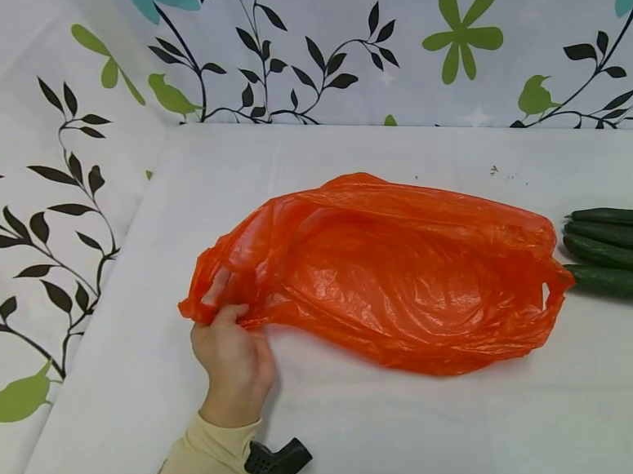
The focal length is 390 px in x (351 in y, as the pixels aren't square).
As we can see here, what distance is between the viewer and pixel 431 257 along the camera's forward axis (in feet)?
1.653

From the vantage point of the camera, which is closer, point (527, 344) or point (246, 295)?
point (527, 344)

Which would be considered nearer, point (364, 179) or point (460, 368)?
point (460, 368)

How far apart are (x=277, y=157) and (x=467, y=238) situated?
36.8 centimetres

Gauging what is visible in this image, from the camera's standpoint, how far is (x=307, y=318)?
0.441m

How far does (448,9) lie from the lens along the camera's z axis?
17.73 inches

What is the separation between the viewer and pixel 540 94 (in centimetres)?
52.9

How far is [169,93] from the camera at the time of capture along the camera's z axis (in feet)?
2.164

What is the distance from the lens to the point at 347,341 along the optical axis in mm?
433

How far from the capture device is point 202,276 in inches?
14.83

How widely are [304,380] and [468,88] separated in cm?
48.8

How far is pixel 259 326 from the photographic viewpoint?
0.444m

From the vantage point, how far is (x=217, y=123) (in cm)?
70.7

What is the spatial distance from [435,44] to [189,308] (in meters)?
0.453

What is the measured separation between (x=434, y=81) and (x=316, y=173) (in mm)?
230

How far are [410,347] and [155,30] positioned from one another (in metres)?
0.533

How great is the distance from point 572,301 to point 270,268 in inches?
14.41

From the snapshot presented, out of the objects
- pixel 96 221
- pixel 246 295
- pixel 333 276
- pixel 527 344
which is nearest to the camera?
pixel 527 344

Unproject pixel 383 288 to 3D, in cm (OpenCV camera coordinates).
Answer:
(8.4, 7.3, 49.0)

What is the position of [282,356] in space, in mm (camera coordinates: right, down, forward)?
(-38, 155, 474)

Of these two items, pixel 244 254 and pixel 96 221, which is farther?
pixel 96 221

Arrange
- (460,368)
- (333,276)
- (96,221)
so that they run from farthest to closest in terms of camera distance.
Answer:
(96,221) > (333,276) > (460,368)

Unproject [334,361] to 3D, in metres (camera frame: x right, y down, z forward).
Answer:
(0.021, 0.158, 0.455)
